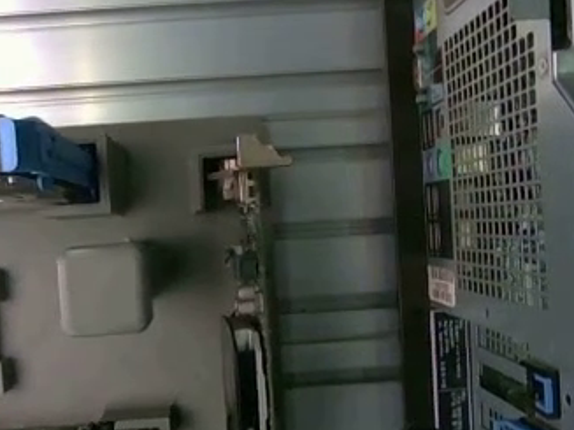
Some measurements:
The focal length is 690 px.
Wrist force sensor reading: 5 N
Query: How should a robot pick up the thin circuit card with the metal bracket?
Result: Grip it gently by the bracket or the edges of the board and lift it straight up, without pressing on its components.
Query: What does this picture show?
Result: It shows a grey tray with recesses holding a blue part and a thin upright circuit card with a metal bracket, beside an open metal computer case with a perforated panel.
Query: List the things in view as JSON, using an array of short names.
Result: ["grey tray", "blue part", "circuit card with metal bracket", "ridged metal surface", "metal computer case", "perforated metal panel", "colored ports", "white label"]
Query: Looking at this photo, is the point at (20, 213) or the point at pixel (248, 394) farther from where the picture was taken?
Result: the point at (20, 213)
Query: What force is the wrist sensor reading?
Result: The wrist force sensor reads 5 N.
